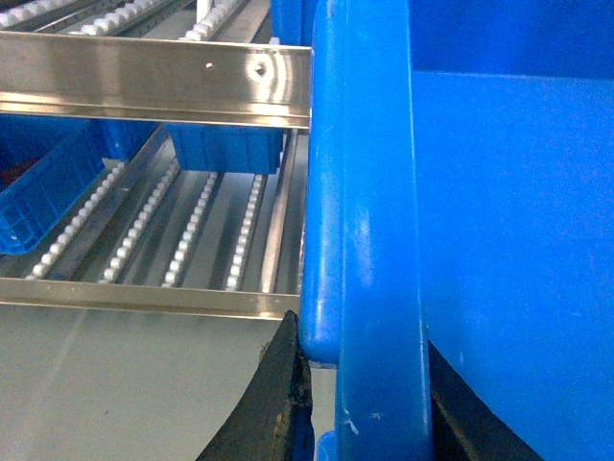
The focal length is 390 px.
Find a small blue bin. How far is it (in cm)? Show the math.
Pixel: (205, 148)
Endpoints: (175, 146), (280, 151)
Span in pixels = √((280 - 175)² + (151 - 146)²) = 105 px
Actual span ≈ 29.5 cm
Depth = focal length · actual span / span in pixels = 390 · 29.5 / 105 = 109.6 cm
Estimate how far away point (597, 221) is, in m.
0.247
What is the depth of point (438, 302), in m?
0.223
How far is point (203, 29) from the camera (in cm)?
59.2
